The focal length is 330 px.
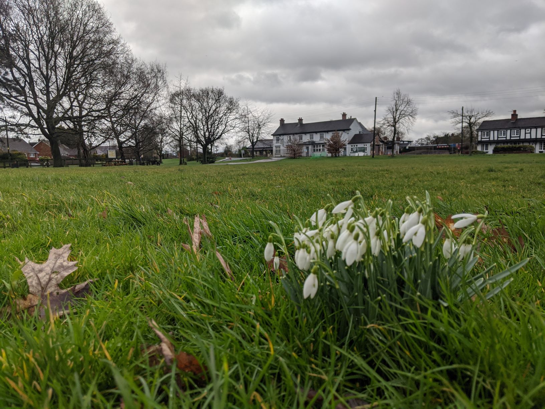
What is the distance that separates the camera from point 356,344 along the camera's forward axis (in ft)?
4.30

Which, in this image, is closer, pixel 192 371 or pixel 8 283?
pixel 192 371

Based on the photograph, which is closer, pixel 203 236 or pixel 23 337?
pixel 23 337

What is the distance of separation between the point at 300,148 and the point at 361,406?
76997mm

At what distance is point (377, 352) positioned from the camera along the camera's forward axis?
121cm

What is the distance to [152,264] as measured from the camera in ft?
7.30

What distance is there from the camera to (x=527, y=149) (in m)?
72.1

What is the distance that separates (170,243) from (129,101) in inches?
1282

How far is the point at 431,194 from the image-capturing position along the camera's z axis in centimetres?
636

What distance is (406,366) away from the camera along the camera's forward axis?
121cm

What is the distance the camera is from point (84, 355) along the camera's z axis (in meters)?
1.15

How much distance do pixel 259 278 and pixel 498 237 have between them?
79.6 inches

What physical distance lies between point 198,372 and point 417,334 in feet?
2.77

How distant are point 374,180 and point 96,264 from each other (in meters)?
8.14

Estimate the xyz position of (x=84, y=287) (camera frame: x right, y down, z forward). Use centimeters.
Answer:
(-117, 52, 206)

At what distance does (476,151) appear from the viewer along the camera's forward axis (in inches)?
2918

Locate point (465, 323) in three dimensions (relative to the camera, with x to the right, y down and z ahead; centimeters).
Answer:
(72, 44, 123)

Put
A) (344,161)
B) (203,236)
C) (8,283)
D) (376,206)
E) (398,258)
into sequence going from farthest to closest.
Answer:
(344,161), (376,206), (203,236), (8,283), (398,258)

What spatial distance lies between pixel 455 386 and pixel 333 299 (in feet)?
1.74

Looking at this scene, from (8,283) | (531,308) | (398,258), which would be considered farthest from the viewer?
(8,283)

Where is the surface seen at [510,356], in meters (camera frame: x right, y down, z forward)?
(0.78, 0.50, 1.08)

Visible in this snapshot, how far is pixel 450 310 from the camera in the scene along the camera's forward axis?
1325mm

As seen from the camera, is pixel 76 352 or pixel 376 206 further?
pixel 376 206
